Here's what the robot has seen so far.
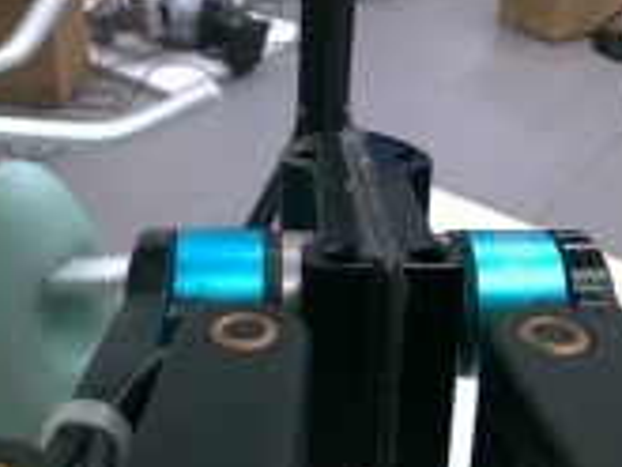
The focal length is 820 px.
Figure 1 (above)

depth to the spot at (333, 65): 1.62 metres
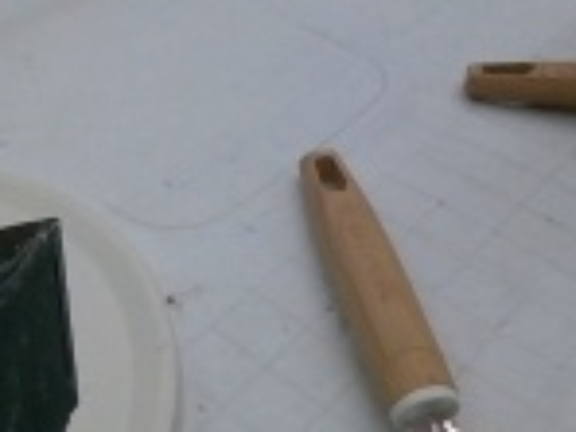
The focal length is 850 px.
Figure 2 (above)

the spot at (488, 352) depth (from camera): 0.27 metres
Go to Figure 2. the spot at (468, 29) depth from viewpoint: 0.41 metres
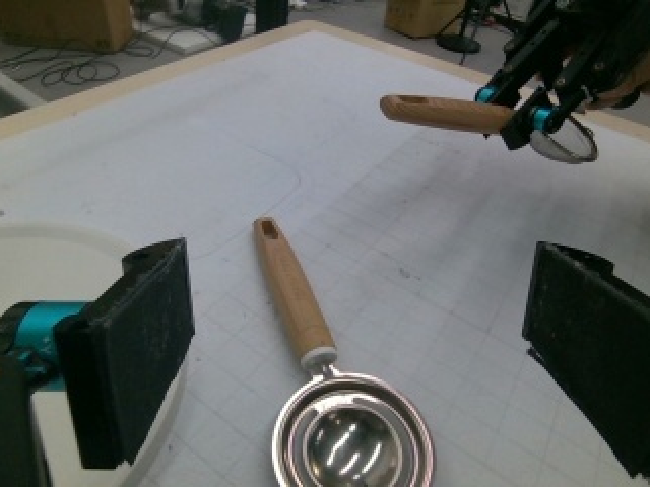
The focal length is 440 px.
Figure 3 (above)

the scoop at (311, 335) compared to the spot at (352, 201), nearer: the scoop at (311, 335)
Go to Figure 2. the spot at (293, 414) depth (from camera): 0.25 metres
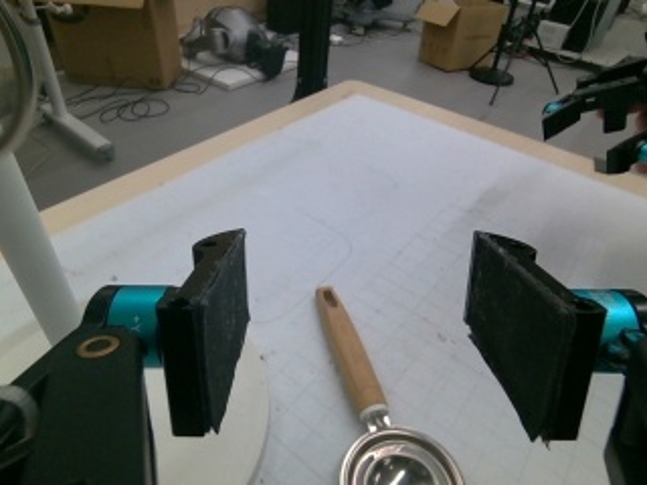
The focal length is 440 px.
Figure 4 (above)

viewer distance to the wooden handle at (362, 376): 0.30 metres
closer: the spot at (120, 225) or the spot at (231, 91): the spot at (120, 225)
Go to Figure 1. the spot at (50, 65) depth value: 2.36 metres
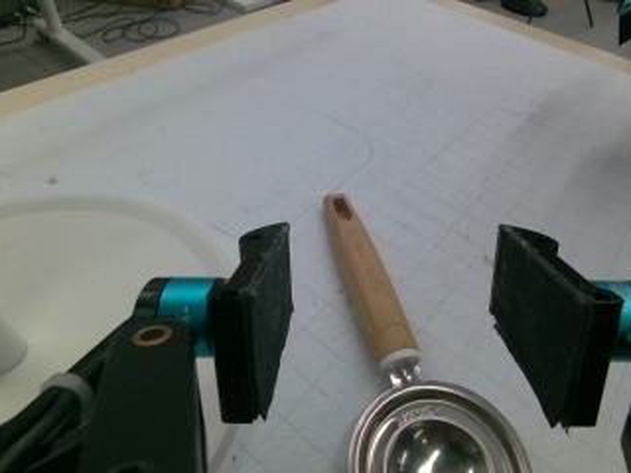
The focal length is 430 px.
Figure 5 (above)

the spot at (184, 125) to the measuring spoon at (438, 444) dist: 0.28 metres
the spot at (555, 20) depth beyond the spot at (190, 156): 2.09 metres
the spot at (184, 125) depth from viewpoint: 0.34 metres
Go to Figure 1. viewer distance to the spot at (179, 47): 2.70 metres
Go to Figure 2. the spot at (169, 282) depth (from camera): 0.29 metres
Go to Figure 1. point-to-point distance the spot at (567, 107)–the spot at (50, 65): 1.59 metres
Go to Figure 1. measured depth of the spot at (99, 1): 2.81 metres
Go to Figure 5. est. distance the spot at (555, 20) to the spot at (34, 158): 2.92 metres
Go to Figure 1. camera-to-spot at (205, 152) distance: 2.23 metres
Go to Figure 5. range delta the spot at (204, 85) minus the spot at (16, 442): 0.32 metres
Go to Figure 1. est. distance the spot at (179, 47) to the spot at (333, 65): 1.23 metres
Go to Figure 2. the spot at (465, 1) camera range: 0.43 metres
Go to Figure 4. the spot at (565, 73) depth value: 3.09 metres
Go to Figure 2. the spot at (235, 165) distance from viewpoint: 0.33 metres
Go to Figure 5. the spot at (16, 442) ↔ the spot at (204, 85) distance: 0.37 metres
